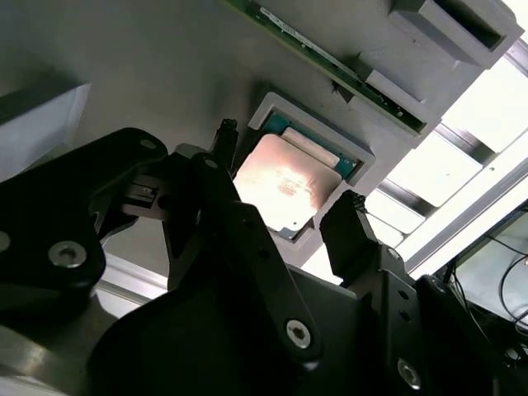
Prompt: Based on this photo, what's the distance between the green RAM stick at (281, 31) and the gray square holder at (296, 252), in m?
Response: 0.119 metres

